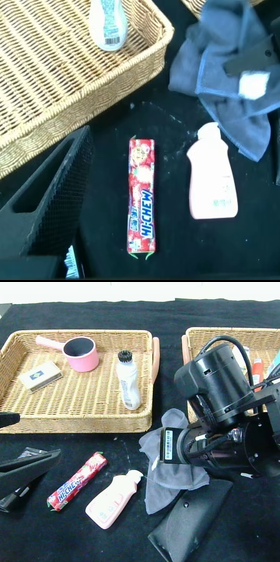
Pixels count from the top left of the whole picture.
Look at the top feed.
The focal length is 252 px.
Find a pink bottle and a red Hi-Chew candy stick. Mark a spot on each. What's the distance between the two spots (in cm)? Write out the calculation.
Pink bottle: at (211, 182), depth ≈ 28.5 cm
Red Hi-Chew candy stick: at (141, 196), depth ≈ 27.9 cm
Gap across the image ≈ 7.9 cm
Depth gap = 28.5 - 27.9 = 0.6 cm
Distance = √(gap across the image² + depth gap²) = √(7.9² + 0.6²) = 7.9 cm
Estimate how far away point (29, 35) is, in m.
0.336
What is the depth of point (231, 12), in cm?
30.0
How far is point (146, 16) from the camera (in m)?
0.318
